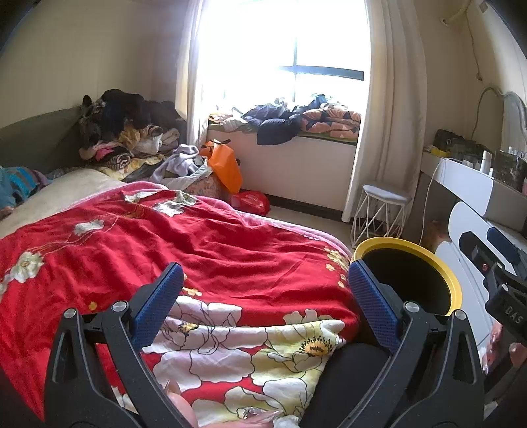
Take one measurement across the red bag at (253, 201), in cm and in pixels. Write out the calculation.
Actual size ≈ 32.7 cm
Edge pixels: (231, 196), (269, 206)
Apparent size = √((269 - 231)² + (206 - 196)²) = 39 px
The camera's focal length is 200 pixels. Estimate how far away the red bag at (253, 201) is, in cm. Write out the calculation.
Distance = focal length × actual size / apparent size = 200 × 32.7 / 39 = 167.7 cm
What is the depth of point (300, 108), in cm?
150.5
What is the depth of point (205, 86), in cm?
165.9
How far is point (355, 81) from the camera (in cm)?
172.1
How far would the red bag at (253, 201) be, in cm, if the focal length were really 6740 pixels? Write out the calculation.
Distance = focal length × actual size / apparent size = 6740 × 32.7 / 39 = 5651.2 cm
